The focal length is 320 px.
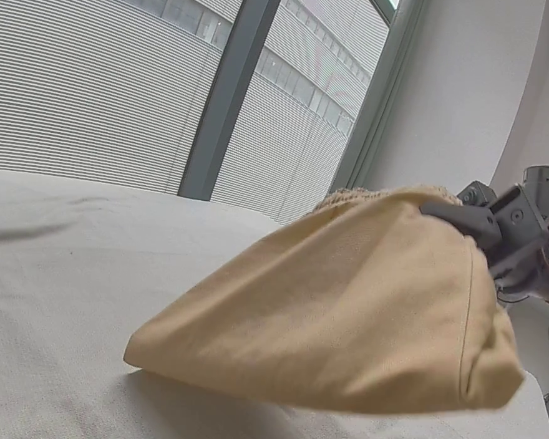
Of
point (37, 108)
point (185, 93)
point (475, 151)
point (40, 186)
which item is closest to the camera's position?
point (40, 186)

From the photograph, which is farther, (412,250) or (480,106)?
(480,106)

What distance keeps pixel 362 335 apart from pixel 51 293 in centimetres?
32.9

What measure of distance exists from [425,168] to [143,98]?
5.349 feet

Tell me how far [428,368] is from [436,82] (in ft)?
7.67

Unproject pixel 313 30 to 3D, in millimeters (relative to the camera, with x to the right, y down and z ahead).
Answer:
(220, -999, 1673)

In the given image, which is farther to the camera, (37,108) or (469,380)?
(37,108)

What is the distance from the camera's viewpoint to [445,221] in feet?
0.73

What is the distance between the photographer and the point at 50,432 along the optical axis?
14.7cm

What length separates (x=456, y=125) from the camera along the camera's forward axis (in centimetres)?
193.1

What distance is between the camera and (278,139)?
175.2cm

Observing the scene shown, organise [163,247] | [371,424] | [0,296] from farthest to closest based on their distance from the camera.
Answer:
[163,247] > [371,424] > [0,296]

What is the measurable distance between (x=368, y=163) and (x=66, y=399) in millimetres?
2120

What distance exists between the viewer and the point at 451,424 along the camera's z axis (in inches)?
14.23

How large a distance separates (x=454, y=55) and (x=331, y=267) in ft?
7.84

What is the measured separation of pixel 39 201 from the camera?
61.1cm

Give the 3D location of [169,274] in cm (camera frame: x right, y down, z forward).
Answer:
(-16.3, 8.0, 48.2)

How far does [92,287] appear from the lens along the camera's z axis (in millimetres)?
350

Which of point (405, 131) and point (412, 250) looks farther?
point (405, 131)

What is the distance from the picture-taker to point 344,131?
2086 mm

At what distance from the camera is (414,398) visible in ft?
0.38

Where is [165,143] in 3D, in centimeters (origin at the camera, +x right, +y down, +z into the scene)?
(-45.8, -34.7, 138.4)

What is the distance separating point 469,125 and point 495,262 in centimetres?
204.6
